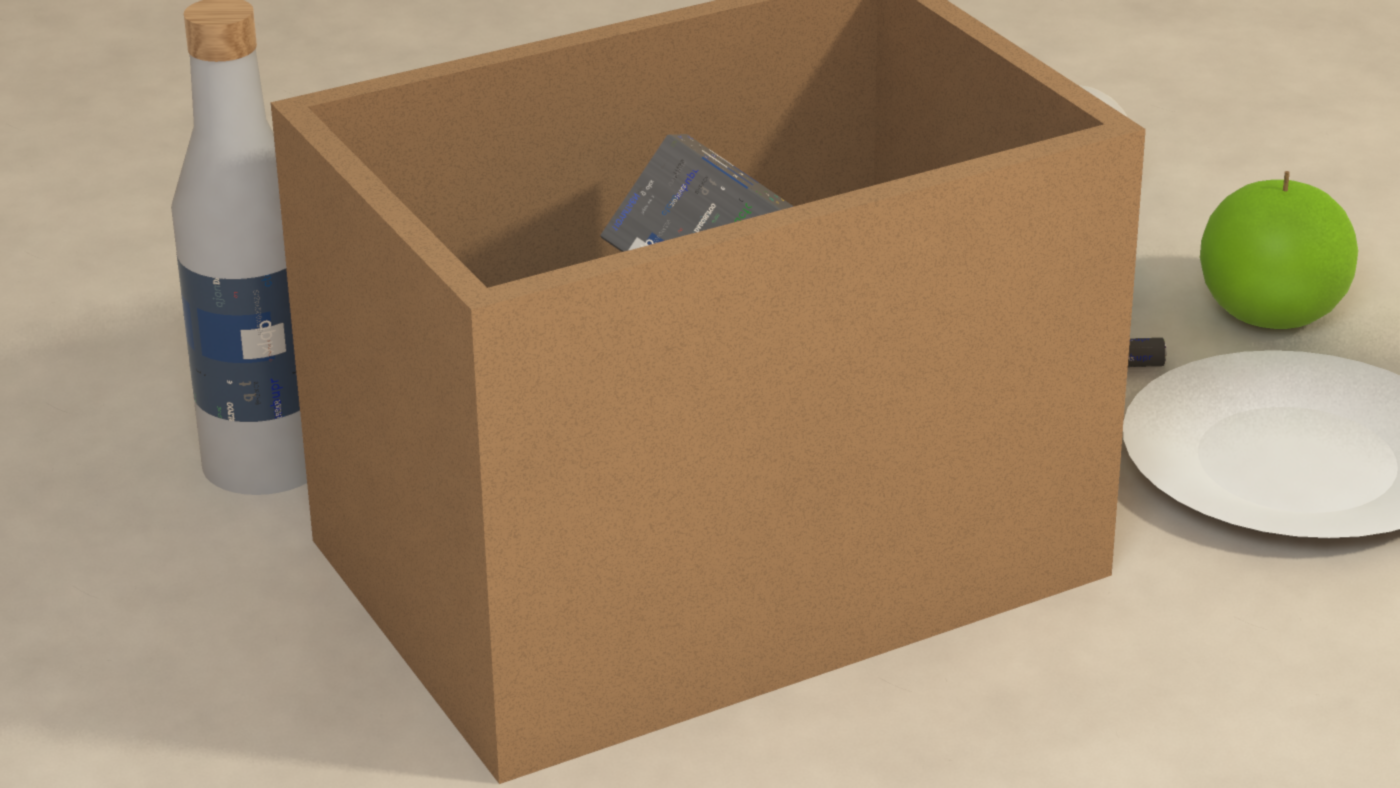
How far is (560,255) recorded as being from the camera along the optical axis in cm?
130.4

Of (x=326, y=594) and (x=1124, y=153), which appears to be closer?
(x=1124, y=153)

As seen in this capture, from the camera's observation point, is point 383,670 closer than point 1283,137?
Yes

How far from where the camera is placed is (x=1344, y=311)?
149.4cm

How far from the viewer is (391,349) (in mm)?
1153

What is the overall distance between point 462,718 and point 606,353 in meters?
0.187

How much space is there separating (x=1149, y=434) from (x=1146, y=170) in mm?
300

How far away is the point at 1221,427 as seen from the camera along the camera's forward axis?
4.567ft

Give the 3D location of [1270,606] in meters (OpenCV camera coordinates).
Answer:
(0.249, 0.093, 1.274)

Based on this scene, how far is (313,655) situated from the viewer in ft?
4.102

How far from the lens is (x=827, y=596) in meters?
1.215

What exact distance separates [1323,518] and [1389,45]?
0.548m

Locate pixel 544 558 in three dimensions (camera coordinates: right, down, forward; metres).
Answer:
(-0.060, 0.064, 1.131)

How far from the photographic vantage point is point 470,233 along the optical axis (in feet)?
4.184

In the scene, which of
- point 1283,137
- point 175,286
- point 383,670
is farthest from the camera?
point 1283,137

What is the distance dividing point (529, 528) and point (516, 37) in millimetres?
728

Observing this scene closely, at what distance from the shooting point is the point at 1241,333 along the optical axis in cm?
147.6
